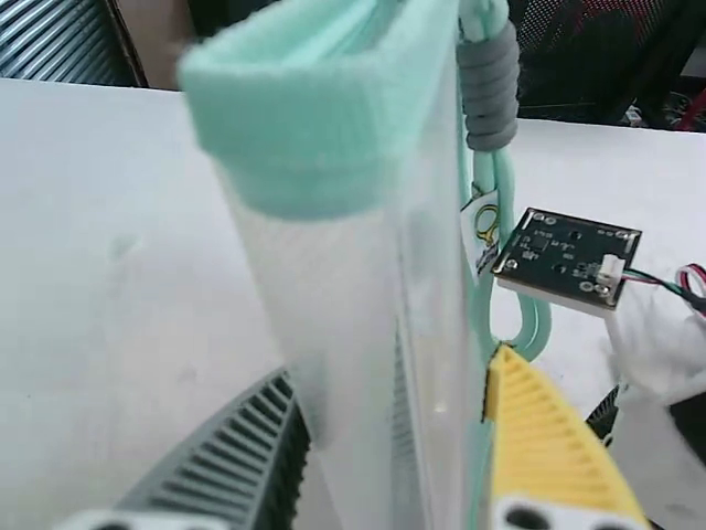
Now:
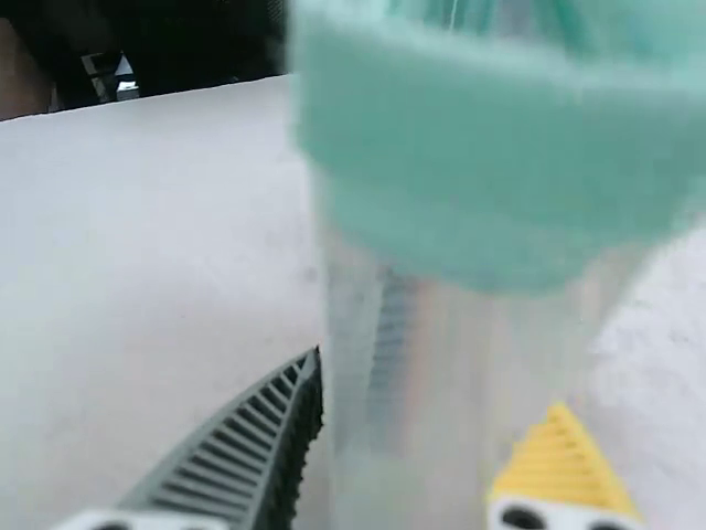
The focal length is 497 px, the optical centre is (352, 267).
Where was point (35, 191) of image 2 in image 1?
[199, 159]
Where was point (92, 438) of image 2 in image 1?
[206, 395]
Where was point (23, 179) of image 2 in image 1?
[191, 145]
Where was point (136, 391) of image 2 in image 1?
[252, 364]
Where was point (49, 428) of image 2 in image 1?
[171, 374]
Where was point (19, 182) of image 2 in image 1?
[186, 147]
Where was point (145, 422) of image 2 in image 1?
hidden
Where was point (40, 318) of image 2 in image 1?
[182, 273]
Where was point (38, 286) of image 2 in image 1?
[186, 244]
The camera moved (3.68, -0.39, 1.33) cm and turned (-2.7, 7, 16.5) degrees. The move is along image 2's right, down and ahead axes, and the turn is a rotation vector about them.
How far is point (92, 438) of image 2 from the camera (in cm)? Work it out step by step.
Same point in image 1: (206, 395)
Lens distortion: small
Without the rotation = (206, 395) rotated by (2.7, -7, -16.5) degrees = (182, 421)
Disparity in x = 182 − 92 = 90 px
Pixels from centre = 182 − 352 = -170 px
Depth = (focal length × move right − pixels from centre × move ahead) ÷ disparity = (497 × 3.68 − (-170) × 1.33) ÷ 90 = (1828.96 − (-226.1)) ÷ 90 = 2055.06 ÷ 90 = 22.8 cm
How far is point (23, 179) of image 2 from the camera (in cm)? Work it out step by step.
Same point in image 1: (191, 145)
Lens distortion: small
Without the rotation = (191, 145) rotated by (2.7, -7, -16.5) degrees = (85, 176)
Disparity in x = 85 − 23 = 62 px
Pixels from centre = 85 − 352 = -267 px
Depth = (focal length × move right − pixels from centre × move ahead) ÷ disparity = (497 × 3.68 − (-267) × 1.33) ÷ 62 = (1828.96 − (-355.11)) ÷ 62 = 2184.07 ÷ 62 = 35.2 cm
